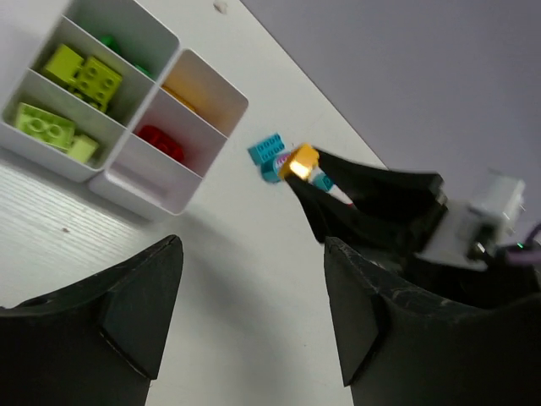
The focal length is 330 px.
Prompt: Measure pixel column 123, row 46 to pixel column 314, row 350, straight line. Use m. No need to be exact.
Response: 0.55 m

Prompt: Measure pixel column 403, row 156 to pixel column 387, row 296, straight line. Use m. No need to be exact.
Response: 0.81 m

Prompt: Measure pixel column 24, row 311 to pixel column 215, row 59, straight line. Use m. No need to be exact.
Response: 0.54 m

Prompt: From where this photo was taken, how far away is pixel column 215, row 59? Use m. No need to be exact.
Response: 0.54 m

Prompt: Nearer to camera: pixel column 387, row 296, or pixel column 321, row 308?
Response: pixel column 387, row 296

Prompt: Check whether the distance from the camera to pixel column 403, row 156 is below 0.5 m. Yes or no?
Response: no

